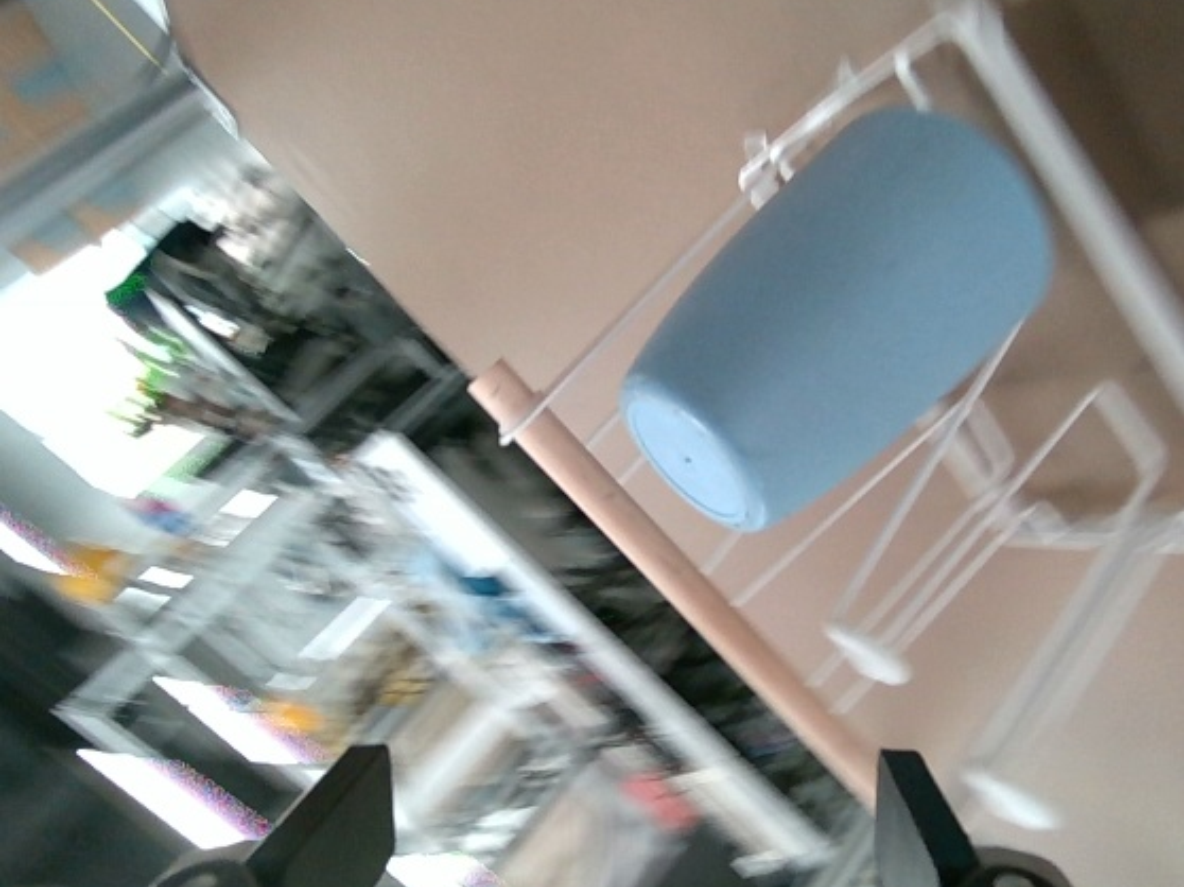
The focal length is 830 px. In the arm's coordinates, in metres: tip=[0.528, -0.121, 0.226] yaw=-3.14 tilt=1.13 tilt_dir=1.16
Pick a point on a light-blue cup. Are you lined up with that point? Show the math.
Light-blue cup: pixel (847, 317)
Where the gripper would land if lowered vertically: (1001, 347)
Offset right in the image ~ -0.030 m
Offset up in the image ~ 0.022 m
Image right, in the arm's axes = (cos(yaw), sin(yaw)) = (cos(-3.14), sin(-3.14)) = (-1.000, -0.002)
Image up, in the arm's axes = (-sin(yaw), cos(yaw)) = (0.002, -1.000)
Move = offset right * image right + offset up * image up = -0.030 * (-1.000, -0.002) + 0.022 * (0.002, -1.000) = (0.030, -0.022) m
Goal = tip + move = (0.528, -0.121) + (0.030, -0.022) = (0.558, -0.143) m
Distance to move = sqrt(0.030**2 + (-0.022)**2) = 0.037 m
Lined up (within 0.02 m)? 0.037 >= 0.02, so no
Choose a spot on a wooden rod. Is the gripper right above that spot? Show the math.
Wooden rod: pixel (680, 584)
Where the gripper would land if lowered vertically: (1001, 347)
Offset right in the image ~ -0.041 m
Offset up in the image ~ -0.069 m
Image right, in the arm's axes = (cos(yaw), sin(yaw)) = (cos(-3.14), sin(-3.14)) = (-1.000, -0.002)
Image up, in the arm's axes = (-sin(yaw), cos(yaw)) = (0.002, -1.000)
Move = offset right * image right + offset up * image up = -0.041 * (-1.000, -0.002) + (-0.069) * (0.002, -1.000) = (0.041, 0.069) m
Goal = tip + move = (0.528, -0.121) + (0.041, 0.069) = (0.569, -0.052) m
Distance to move = sqrt(0.041**2 + 0.069**2) = 0.080 m
Lined up (within 0.02 m)? 0.080 >= 0.02, so no
